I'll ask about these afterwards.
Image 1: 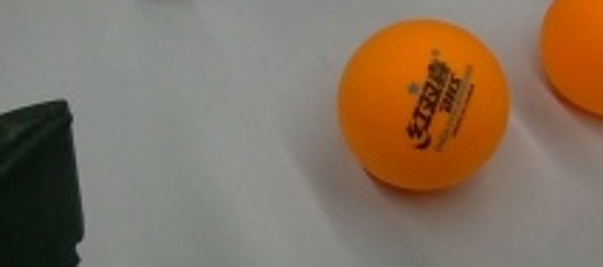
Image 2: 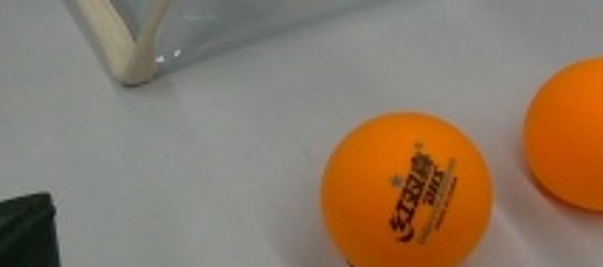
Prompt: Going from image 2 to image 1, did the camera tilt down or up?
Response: Down.

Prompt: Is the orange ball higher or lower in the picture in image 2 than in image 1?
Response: Lower.

